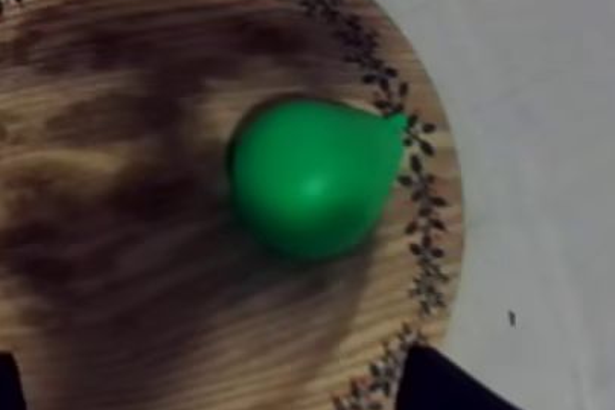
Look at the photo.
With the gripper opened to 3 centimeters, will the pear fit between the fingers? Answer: Nope.
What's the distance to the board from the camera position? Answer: The board sits about 26.5 centimeters away.
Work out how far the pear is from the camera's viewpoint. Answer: The pear sits about 22.0 centimeters away.
